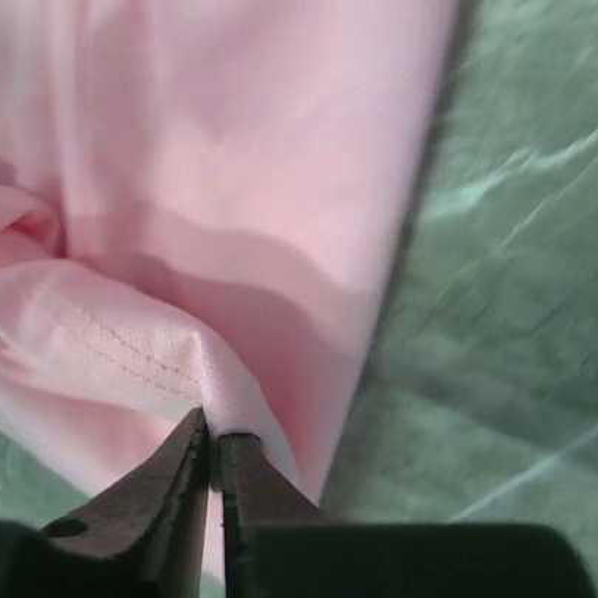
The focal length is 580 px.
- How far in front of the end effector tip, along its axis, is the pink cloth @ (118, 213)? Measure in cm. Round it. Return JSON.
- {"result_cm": 6}
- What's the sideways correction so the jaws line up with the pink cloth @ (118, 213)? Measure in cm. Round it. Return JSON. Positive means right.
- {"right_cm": -3}
